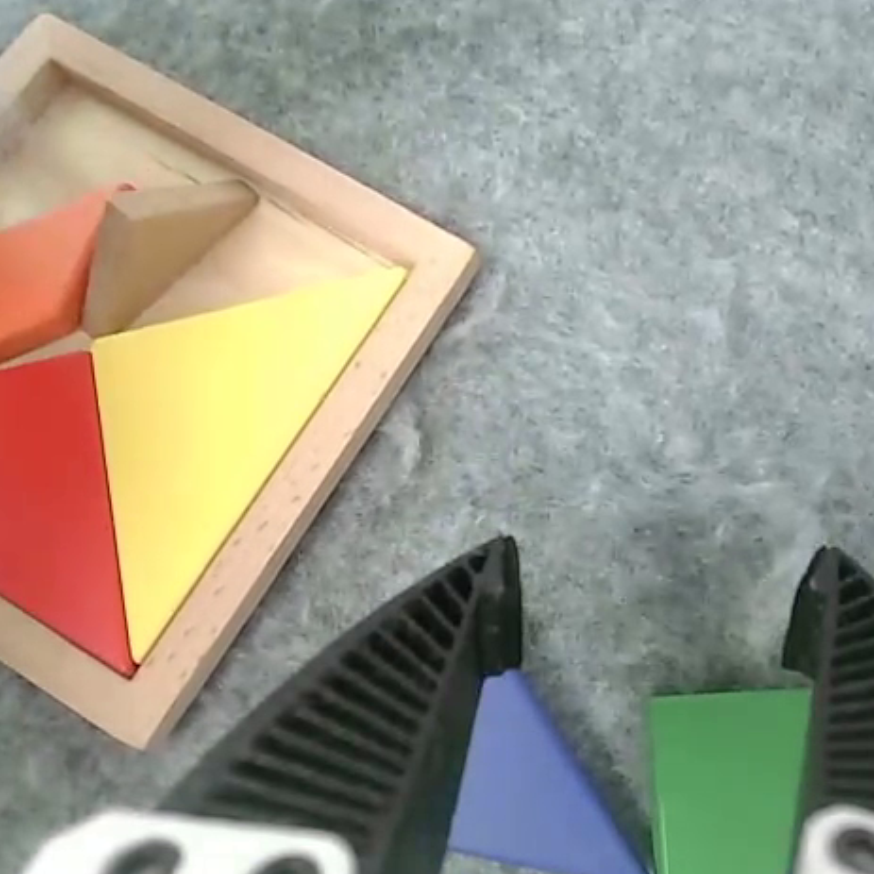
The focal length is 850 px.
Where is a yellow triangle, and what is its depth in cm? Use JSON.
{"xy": [208, 397], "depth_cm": 19.3}
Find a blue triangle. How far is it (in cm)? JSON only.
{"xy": [531, 812], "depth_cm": 17.3}
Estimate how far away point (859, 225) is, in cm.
21.0
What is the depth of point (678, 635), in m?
0.187
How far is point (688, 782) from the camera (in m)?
0.171
